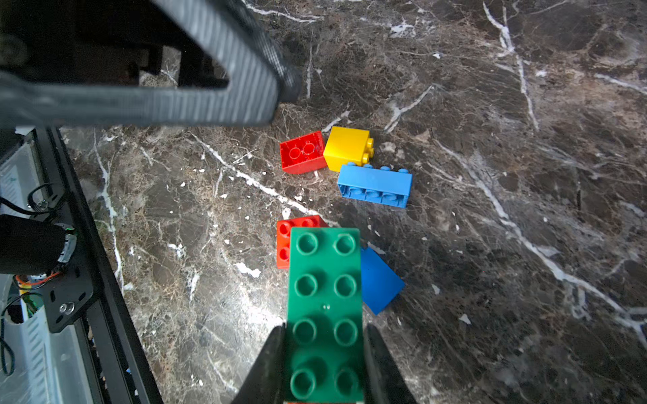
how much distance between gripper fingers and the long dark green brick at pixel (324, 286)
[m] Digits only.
0.020
